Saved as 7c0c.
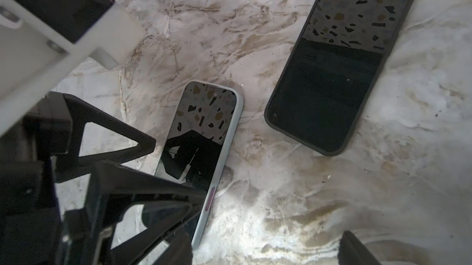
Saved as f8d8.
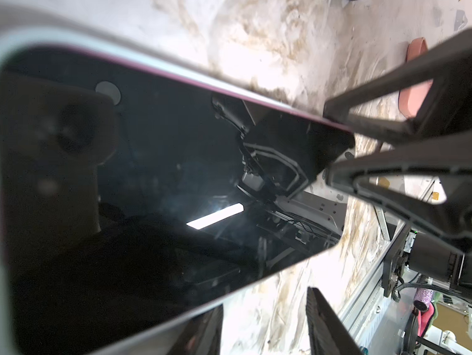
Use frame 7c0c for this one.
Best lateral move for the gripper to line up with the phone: right.
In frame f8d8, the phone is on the left.
